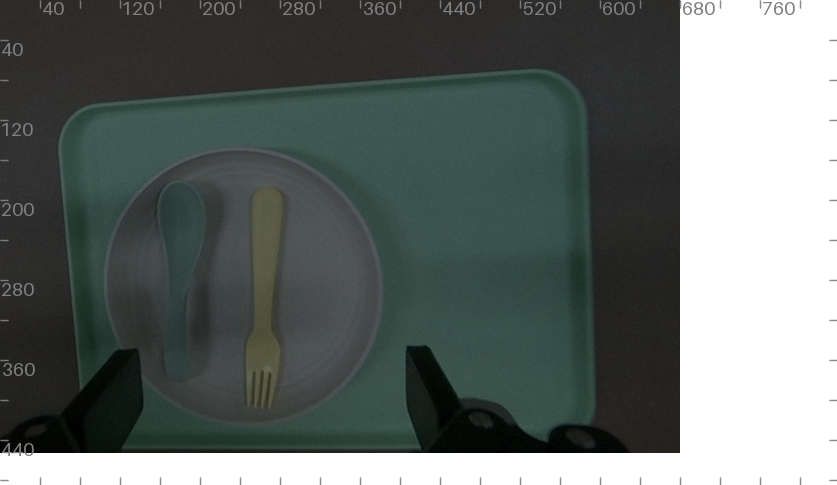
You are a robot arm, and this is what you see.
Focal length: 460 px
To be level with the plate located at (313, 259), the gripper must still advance 7 in.
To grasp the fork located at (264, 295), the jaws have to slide left.
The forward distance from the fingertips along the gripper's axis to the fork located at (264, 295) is 7 in.
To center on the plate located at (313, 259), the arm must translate right.
